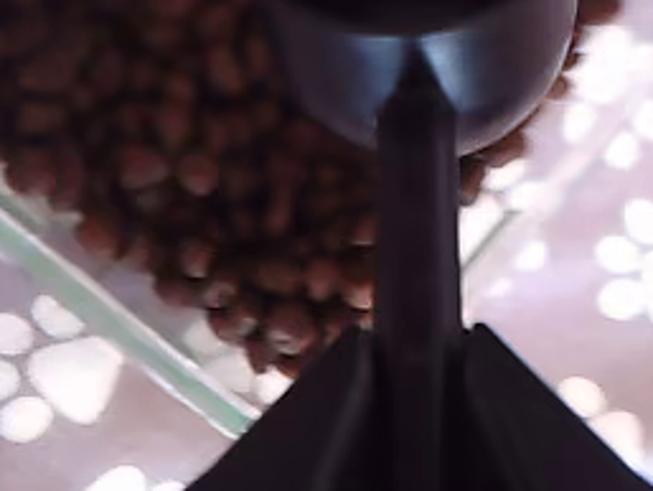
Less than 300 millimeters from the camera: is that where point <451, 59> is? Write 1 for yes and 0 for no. 1
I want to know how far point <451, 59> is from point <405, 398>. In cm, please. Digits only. 4.5
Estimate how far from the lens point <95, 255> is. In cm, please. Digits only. 21.3
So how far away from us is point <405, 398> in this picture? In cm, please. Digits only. 11.8
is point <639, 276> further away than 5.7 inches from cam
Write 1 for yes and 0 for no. 1
